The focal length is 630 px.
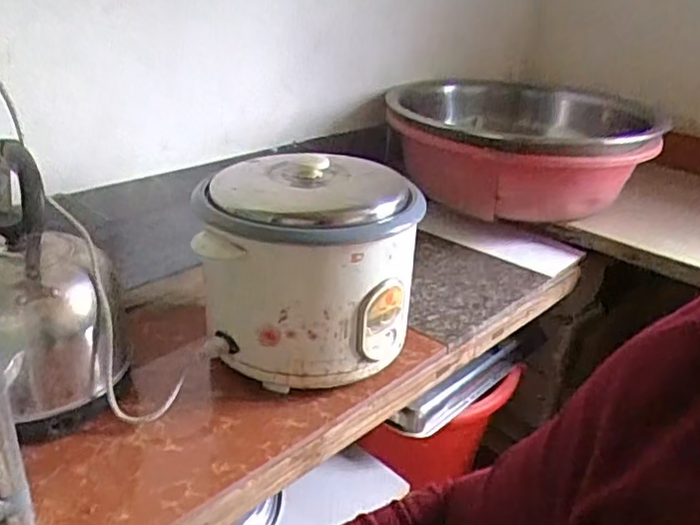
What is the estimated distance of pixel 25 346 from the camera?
66.6 cm

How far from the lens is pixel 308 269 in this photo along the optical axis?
727mm

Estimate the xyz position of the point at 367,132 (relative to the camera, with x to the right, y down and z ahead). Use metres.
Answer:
(0.038, -0.283, 1.380)

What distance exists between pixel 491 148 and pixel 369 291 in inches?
20.28

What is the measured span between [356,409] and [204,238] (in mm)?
294

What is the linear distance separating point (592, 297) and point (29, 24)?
122.5cm

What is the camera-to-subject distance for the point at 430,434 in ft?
3.571

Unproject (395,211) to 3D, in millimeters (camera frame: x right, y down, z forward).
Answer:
(55, -63, 779)

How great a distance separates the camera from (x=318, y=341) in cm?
77.4

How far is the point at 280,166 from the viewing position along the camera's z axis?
2.742 ft

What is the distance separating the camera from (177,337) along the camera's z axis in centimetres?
94.6

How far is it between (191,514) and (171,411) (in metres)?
0.158

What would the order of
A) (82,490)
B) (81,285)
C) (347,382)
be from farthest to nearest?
1. (347,382)
2. (81,285)
3. (82,490)

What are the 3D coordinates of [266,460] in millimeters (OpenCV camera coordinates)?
(-96, 226, 717)

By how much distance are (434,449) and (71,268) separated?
2.295 feet

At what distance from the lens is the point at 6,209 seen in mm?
745

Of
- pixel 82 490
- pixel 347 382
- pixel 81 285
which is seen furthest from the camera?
pixel 347 382

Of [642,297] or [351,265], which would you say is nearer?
[351,265]

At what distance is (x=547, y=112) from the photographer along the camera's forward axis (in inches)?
66.70

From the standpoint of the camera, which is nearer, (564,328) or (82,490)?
(82,490)

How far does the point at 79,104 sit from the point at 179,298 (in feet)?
1.528

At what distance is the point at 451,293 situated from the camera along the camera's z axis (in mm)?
1108

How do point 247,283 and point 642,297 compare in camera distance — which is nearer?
point 247,283
